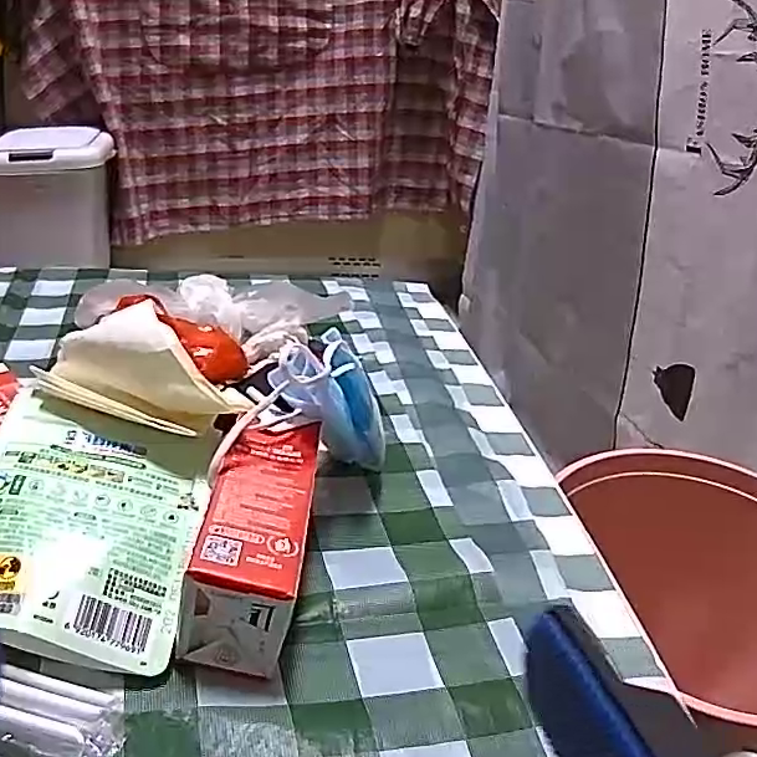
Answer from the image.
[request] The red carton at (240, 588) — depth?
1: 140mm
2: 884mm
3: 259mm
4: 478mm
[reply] 3
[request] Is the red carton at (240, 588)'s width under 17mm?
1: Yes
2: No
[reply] 2
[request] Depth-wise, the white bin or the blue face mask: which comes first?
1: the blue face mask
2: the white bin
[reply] 1
